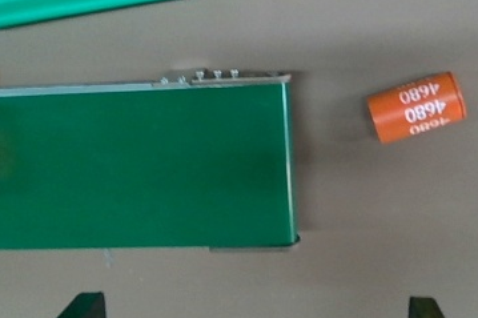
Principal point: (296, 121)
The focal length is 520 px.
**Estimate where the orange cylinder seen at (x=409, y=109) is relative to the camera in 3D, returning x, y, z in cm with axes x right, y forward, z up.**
(9.9, 45.1, 1.1)

